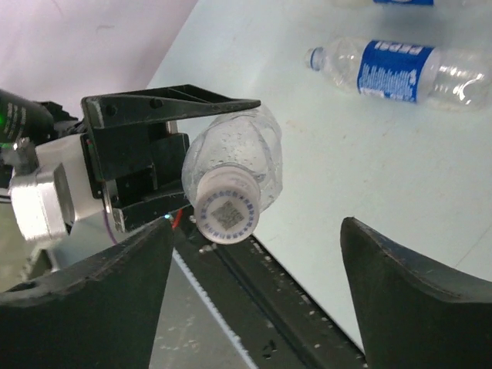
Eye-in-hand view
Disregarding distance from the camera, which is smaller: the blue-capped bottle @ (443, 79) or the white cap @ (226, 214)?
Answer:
The white cap
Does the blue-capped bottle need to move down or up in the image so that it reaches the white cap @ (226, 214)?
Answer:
Down
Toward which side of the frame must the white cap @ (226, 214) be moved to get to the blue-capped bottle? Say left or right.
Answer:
Right
